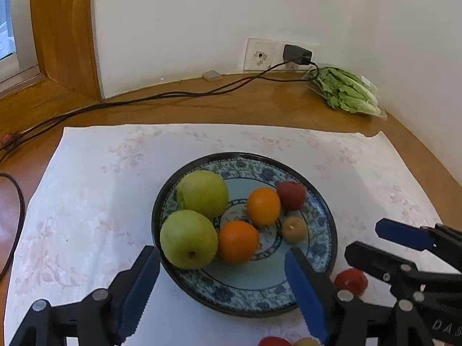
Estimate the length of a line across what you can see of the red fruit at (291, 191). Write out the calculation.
Actual size ≈ 2.8 cm
Edges: (291, 181), (291, 210)
Apparent size = 210 − 181 = 29 px
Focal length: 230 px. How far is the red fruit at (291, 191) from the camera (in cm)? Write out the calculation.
Distance = focal length × actual size ÷ apparent size = 230 × 2.8 ÷ 29 = 22.2 cm
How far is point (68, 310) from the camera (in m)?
0.064
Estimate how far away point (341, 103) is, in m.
0.443
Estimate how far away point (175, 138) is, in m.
0.291
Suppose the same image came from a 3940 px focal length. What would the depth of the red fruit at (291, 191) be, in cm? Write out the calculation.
Distance = focal length × actual size ÷ apparent size = 3940 × 2.8 ÷ 29 = 380.4 cm
